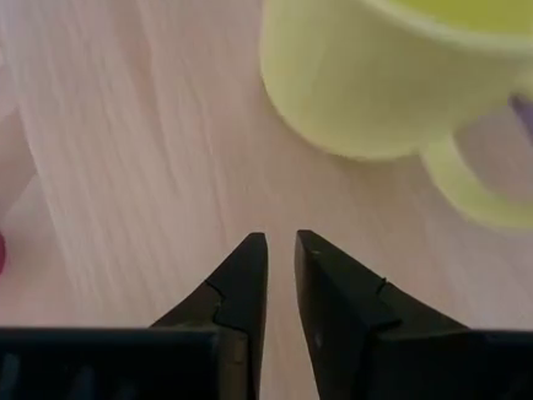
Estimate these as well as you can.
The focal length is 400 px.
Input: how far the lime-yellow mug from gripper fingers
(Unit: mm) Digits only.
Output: 62
